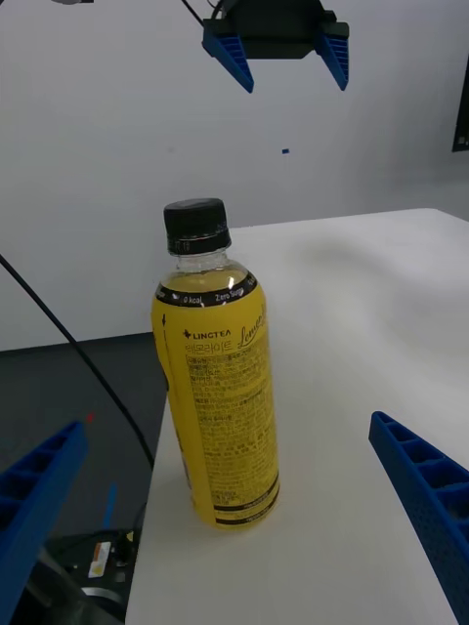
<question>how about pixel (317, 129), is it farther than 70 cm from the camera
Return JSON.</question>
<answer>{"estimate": true}</answer>
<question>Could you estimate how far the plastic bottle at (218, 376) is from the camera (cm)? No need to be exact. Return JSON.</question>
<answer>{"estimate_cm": 19}</answer>
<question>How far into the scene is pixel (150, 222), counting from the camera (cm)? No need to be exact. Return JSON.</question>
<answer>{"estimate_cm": 176}</answer>
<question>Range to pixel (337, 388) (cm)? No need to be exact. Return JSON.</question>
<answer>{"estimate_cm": 37}</answer>
